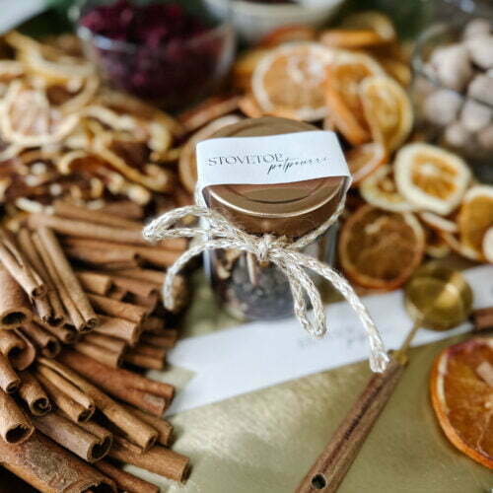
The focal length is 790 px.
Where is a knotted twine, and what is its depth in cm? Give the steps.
Position in the image: (267, 254)
Endpoints: (163, 215), (387, 357)
Span in pixels = √((387 - 163)² + (357 - 215)²) = 265 px
Physical span ≈ 10.9 cm
Depth = focal length × physical span / span in pixels = 790 × 10.9 / 265 = 32.5 cm
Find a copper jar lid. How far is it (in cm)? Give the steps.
Position in the image: (275, 197)
Endpoints: (210, 137), (319, 224)
Span in pixels = √((319 - 210)² + (224 - 137)²) = 139 px
Physical span ≈ 5.7 cm
Depth = focal length × physical span / span in pixels = 790 × 5.7 / 139 = 32.4 cm
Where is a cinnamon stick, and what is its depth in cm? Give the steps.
Position in the image: (85, 229)
Endpoints: (28, 219), (144, 240)
Span in pixels = √((144 - 28)² + (240 - 219)²) = 118 px
Physical span ≈ 5.9 cm
Depth = focal length × physical span / span in pixels = 790 × 5.9 / 118 = 39.5 cm
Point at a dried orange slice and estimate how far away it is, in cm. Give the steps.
Position in the image: (349, 94)
Endpoints: (349, 51), (351, 143)
Span in pixels = √((351 - 349)² + (143 - 51)²) = 92 px
Physical span ≈ 5.3 cm
Depth = focal length × physical span / span in pixels = 790 × 5.3 / 92 = 45.5 cm
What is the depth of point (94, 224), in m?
0.402
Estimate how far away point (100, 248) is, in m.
0.394
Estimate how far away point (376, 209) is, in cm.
43.7
